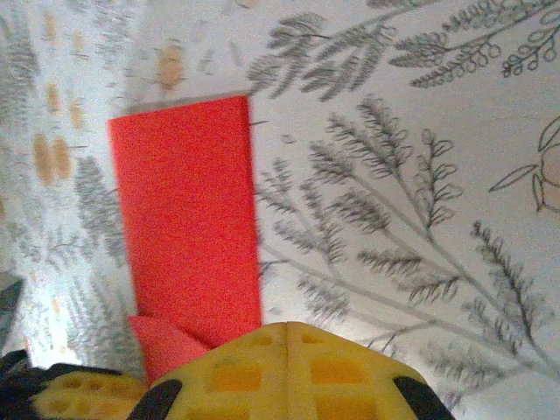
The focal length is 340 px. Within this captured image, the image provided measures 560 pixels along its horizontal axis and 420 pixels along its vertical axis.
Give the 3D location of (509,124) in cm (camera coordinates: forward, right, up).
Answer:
(6.9, 4.7, 1.7)

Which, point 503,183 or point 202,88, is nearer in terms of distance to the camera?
point 503,183

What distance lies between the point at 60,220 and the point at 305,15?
0.244 metres

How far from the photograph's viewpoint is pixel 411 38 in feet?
0.258

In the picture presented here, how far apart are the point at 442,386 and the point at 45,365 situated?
0.425 m

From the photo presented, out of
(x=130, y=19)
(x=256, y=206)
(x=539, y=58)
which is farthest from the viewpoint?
(x=130, y=19)

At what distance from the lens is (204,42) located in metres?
0.124

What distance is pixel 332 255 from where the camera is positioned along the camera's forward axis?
0.338 ft

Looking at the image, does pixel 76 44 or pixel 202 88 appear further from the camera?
pixel 76 44

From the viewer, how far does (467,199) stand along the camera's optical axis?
0.252 feet

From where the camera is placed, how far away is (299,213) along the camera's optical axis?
0.108 m

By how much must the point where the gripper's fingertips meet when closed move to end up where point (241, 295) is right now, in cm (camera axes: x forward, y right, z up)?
(3.9, -1.7, 0.3)

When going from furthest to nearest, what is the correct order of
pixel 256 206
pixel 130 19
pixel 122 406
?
pixel 122 406, pixel 130 19, pixel 256 206

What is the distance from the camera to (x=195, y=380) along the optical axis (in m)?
0.063

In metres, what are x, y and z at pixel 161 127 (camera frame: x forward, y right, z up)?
(0.145, -0.052, 0.035)

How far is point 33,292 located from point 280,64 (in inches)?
14.62

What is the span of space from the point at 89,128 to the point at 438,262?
0.647 ft

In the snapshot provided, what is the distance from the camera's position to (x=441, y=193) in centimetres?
8.0

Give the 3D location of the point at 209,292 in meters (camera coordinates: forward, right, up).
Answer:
(0.145, -0.031, -0.035)

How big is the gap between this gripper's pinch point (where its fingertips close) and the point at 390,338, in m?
0.029

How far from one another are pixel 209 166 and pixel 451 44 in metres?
0.088

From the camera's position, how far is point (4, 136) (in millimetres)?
318

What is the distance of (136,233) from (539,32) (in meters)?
0.172

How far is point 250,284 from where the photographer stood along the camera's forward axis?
128 millimetres

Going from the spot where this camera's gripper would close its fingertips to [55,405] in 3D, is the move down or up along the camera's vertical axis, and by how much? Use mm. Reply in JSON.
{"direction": "down", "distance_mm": 63}

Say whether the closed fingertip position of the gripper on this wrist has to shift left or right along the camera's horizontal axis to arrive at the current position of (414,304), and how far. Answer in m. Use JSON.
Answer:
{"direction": "right", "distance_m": 0.033}

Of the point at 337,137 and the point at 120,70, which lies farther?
the point at 120,70
